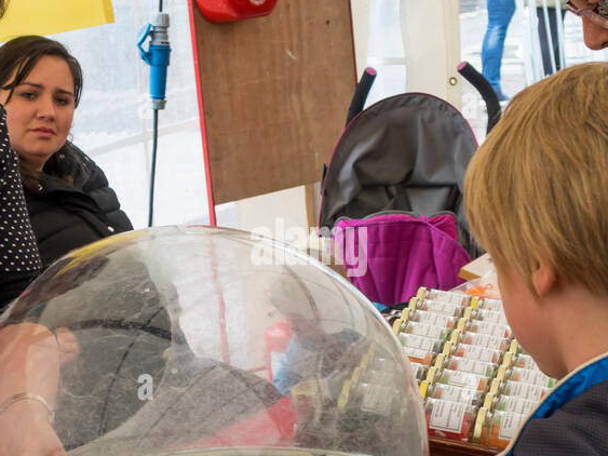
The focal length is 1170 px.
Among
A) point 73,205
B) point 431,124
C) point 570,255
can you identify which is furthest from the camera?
point 431,124

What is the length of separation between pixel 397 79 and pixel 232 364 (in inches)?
132

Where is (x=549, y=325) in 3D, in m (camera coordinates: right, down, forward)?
(0.25, 0.10, 1.19)

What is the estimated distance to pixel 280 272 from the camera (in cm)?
137

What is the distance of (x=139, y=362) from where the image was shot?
1281 millimetres

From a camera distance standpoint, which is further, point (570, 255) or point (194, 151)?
point (194, 151)

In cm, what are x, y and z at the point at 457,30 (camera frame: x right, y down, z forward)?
(59, -75, 452)

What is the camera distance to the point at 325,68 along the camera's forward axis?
3.99 metres

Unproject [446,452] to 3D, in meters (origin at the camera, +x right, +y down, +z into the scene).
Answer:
(0.22, 0.34, 1.76)

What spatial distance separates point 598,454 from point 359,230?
2.18 m

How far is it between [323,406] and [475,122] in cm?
499

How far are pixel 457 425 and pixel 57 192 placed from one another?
1359 mm

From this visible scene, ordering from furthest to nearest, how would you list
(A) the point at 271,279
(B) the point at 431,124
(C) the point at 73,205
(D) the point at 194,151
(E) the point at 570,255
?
(D) the point at 194,151
(B) the point at 431,124
(C) the point at 73,205
(A) the point at 271,279
(E) the point at 570,255

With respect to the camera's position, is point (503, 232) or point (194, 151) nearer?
point (503, 232)

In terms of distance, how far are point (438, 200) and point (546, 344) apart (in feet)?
7.60

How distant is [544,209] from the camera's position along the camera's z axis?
114 cm

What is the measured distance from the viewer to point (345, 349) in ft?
4.32

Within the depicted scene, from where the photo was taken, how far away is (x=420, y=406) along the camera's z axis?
135 cm

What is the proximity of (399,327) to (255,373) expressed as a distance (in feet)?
2.59

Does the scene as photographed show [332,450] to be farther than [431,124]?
No

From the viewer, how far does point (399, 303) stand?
3186 mm

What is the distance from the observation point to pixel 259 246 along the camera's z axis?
4.67ft

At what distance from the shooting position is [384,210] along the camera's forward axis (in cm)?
354
